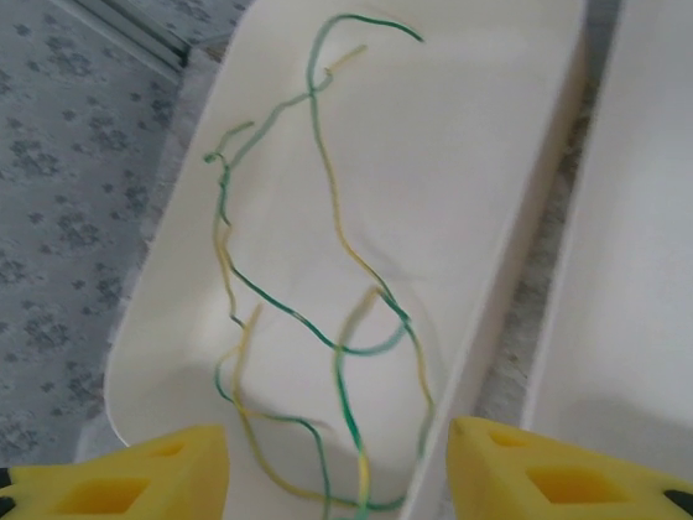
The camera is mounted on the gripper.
Query: Pick the farther one: the cream-white tray near (490, 112) or point (57, 121).
1) the cream-white tray near (490, 112)
2) point (57, 121)
Result: 2)
Query: Say how far point (486, 254) is from point (5, 17).
1) 49.6cm
2) 20.2cm
3) 12.9cm
4) 31.7cm
Result: 1)
Query: which one closer to camera, point (128, 249) or point (5, 17)?
1) point (5, 17)
2) point (128, 249)
Result: 1)
Query: Looking at this photo, is point (486, 254) farther from the camera than point (182, 404)?
1) No
2) Yes
Result: 1)
Query: distance from point (57, 121) to the cream-white tray near (490, 112)?
1) 421.9cm
2) 198.6cm
3) 44.0cm
4) 93.5cm
Result: 3)
Query: If you measured straight from point (244, 431) to point (128, 249) with a ruler, what would you get?
1) 64.1cm
2) 31.6cm
Result: 2)
